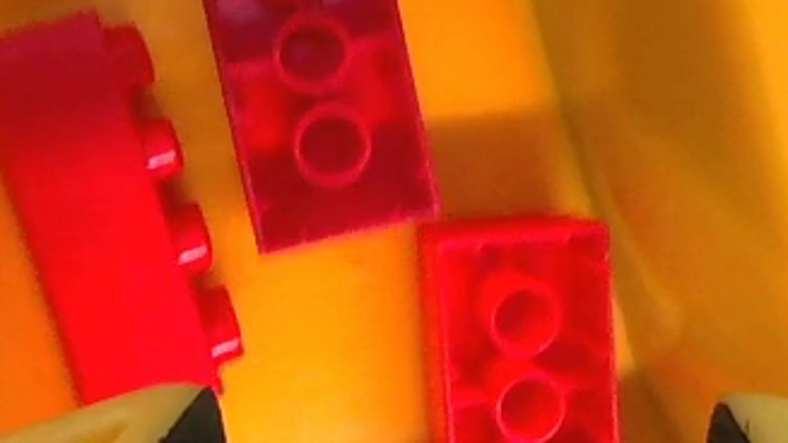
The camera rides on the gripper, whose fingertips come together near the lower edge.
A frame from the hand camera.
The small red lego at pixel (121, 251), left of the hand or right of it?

Easy: left.

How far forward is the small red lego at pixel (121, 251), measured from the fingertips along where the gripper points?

About 5 centimeters along the axis.

